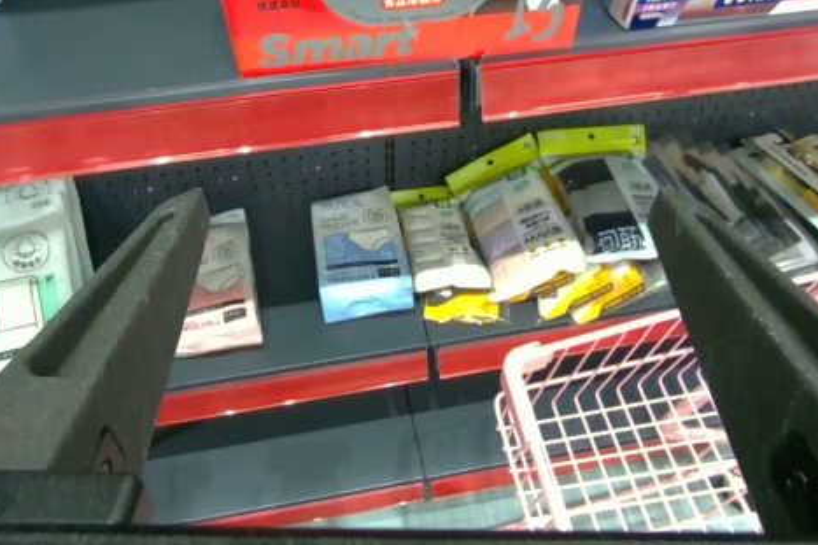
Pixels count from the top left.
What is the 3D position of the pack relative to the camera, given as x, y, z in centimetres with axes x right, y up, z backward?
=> [-1.7, -7.4, -72.4]
